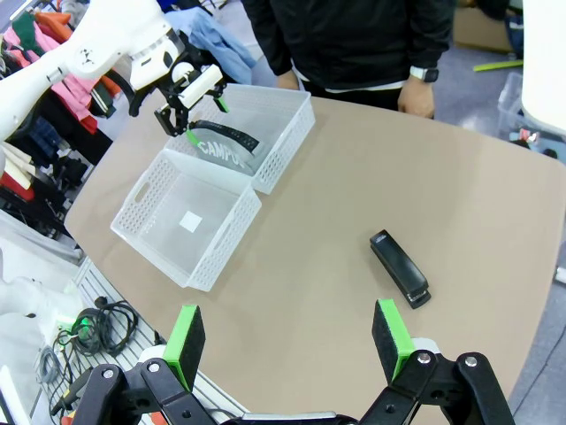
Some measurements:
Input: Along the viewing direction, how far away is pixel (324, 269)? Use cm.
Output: Depth: 50.1 cm.
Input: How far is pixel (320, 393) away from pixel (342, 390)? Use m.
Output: Somewhere around 0.033 m.
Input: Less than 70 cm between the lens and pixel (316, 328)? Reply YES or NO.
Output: YES
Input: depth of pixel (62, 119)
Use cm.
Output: Estimated at 155.6 cm.
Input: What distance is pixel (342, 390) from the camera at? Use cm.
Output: About 40.6 cm from the camera.
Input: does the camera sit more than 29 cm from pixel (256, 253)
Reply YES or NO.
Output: YES
